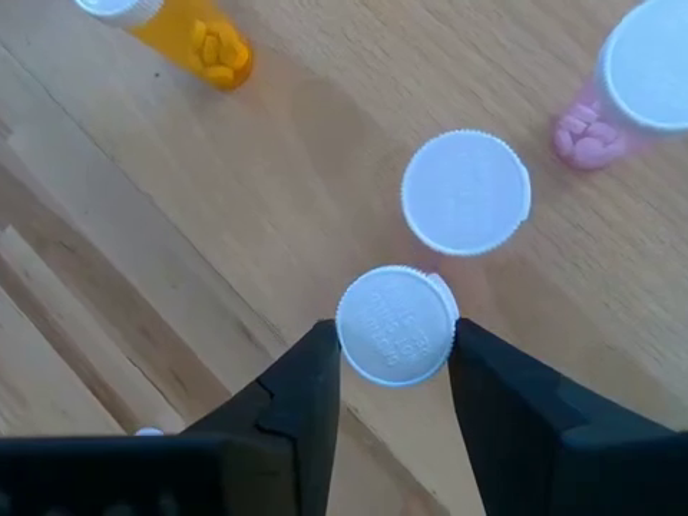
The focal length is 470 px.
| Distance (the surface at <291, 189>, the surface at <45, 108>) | 12 inches |
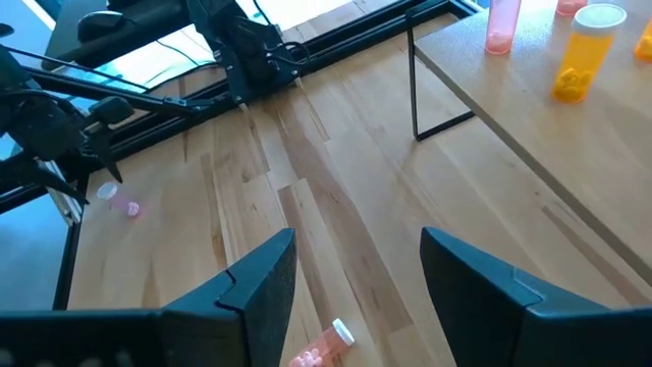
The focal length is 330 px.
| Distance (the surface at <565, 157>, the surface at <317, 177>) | 12 inches |
